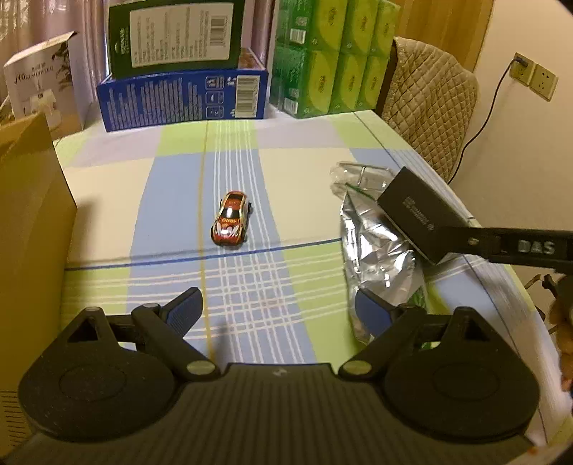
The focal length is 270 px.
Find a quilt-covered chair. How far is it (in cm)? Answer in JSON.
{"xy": [430, 100], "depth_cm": 61.2}
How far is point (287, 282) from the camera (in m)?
0.229
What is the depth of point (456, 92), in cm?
60.6
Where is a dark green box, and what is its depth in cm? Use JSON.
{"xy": [174, 36], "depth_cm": 29.1}
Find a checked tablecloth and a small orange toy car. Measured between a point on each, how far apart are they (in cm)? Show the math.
Checked tablecloth: pixel (178, 172), depth ~ 31.3 cm
Small orange toy car: pixel (231, 223), depth ~ 24.4 cm
Gap in the image plane ~ 10.4 cm
Depth gap = 31.3 - 24.4 = 6.9 cm
Total distance = sqrt(gap in the image plane**2 + depth gap**2) = sqrt(10.4**2 + 6.9**2) = 12.5 cm
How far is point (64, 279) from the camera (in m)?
0.190
